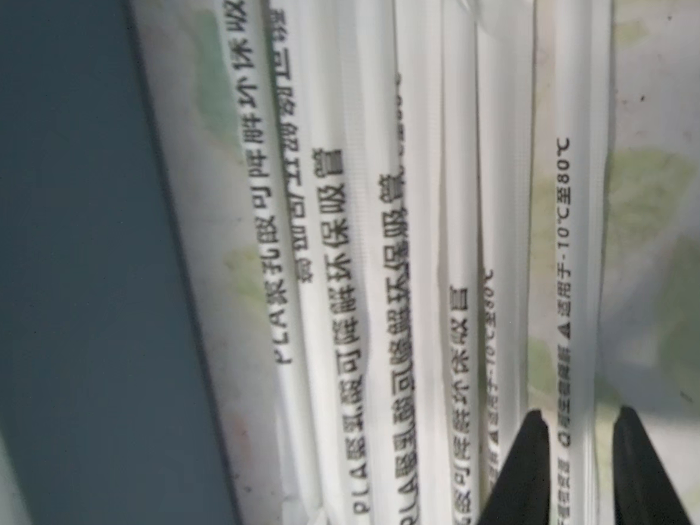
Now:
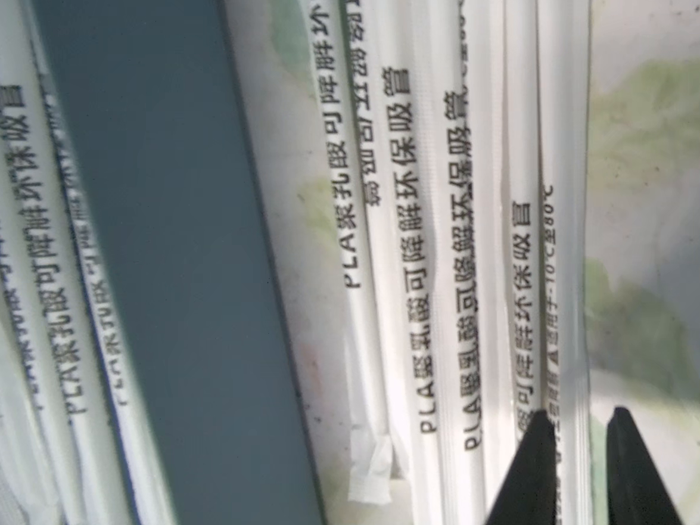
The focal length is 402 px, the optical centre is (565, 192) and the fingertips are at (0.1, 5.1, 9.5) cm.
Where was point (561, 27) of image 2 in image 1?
[502, 115]
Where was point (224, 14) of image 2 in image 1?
[144, 72]
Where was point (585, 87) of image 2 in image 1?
[528, 172]
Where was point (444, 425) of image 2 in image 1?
[378, 505]
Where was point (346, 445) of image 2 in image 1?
[278, 515]
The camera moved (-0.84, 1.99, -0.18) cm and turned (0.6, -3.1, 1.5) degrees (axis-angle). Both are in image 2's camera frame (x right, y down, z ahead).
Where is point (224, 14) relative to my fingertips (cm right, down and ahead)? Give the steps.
Same point in image 1: (144, 72)
Lens distortion: small
Without the rotation = (144, 72) rotated by (-0.6, 3.1, -1.5) degrees = (186, 93)
Disparity in y = 93 - 14 = 79 px
Pixels from centre = 93 - 192 = -99 px
Depth = (focal length × move down - pixels from centre × move ahead) / disparity = (402 × 1.99 - (-99) × (-0.18)) / 79 = (799.98 - 17.82) / 79 = 782.16 / 79 = 9.9 cm
Right of the camera ≈ -8.4 cm
Down from the camera ≈ -4.1 cm
Offset = (right, down, depth) - fingertips = (-8.4, -4.1, 9.9) - (0.1, 5.1, 9.5) = (-8.5, -9.2, 0.4) cm
Is that point where the fingertips would close? no
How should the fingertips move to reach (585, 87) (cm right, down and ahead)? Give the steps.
Same point in image 1: (528, 172)
Lens distortion: small
Without the rotation = (528, 172) rotated by (-0.6, 3.1, -1.5) degrees = (549, 177)
Disparity in y = 177 - 87 = 90 px
Pixels from centre = 177 - 192 = -15 px
Depth = (focal length × move down - pixels from centre × move ahead) / disparity = (402 × 1.99 - (-15) × (-0.18)) / 90 = (799.98 - 2.7) / 90 = 797.28 / 90 = 8.9 cm
Right of the camera ≈ 0.4 cm
Down from the camera ≈ -2.1 cm
Offset = (right, down, depth) - fingertips = (0.4, -2.1, 8.9) - (0.1, 5.1, 9.5) = (0.3, -7.2, -0.6) cm
Is that point where the fingertips would close? no
